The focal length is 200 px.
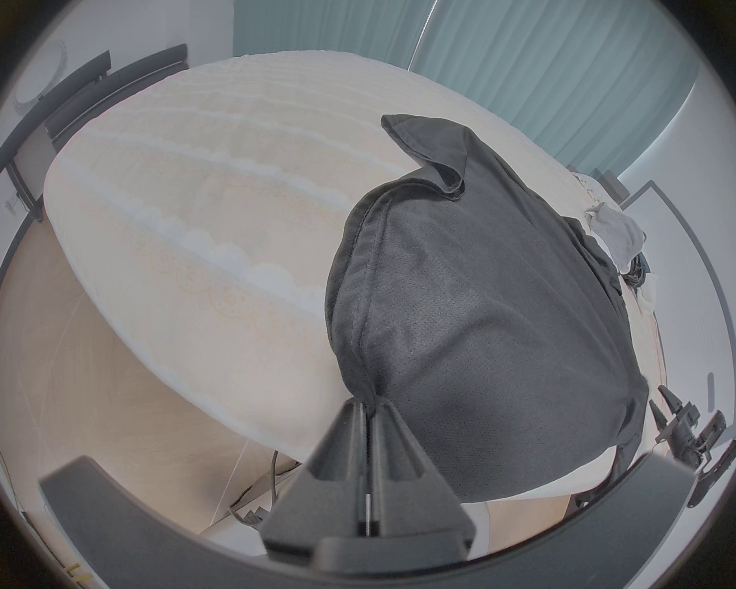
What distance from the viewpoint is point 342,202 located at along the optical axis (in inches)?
5.33

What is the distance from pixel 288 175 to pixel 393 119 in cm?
17.0

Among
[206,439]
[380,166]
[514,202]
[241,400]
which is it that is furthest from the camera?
[206,439]

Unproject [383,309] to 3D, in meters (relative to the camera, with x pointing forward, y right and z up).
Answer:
(0.105, 0.008, -0.008)

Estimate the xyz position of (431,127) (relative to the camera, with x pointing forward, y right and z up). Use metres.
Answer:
(0.205, 0.079, 0.207)

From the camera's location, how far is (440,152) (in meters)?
0.194

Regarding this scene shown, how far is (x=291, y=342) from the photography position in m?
0.091

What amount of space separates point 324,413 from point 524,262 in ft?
0.638

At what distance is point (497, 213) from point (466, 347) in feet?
0.505

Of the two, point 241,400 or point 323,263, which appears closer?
point 241,400

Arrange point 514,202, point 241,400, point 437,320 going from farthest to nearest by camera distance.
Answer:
point 514,202, point 437,320, point 241,400

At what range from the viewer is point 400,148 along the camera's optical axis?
0.633ft

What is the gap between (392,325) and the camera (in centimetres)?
10.6

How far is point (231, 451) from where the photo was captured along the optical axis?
1.029 feet

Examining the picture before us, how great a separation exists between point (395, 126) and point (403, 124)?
0.045 feet

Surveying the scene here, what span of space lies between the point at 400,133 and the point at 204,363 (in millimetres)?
274

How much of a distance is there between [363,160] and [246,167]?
0.101m

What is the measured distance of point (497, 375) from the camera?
10.6cm

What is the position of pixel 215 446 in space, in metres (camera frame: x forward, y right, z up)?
(0.302, -0.320, -0.320)

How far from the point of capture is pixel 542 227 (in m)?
0.197

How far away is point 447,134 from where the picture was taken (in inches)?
8.02

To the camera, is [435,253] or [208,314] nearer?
[208,314]

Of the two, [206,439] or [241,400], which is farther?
[206,439]
